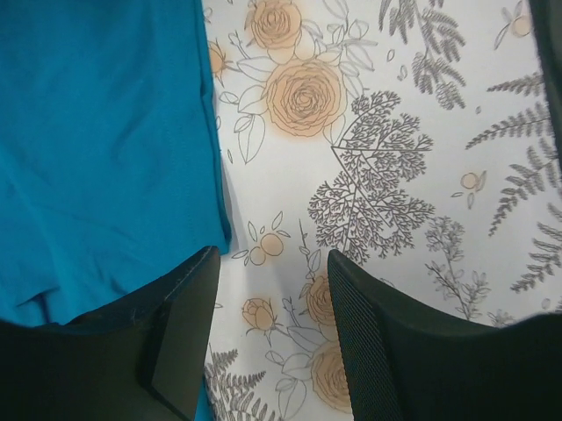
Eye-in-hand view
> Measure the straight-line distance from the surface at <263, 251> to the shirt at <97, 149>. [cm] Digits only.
11.2
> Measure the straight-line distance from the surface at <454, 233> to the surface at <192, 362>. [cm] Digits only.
13.3
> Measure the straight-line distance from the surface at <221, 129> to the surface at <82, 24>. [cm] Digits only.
10.3
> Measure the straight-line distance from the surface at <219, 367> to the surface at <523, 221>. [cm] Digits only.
17.4
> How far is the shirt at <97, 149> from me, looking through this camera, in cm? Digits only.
19.7
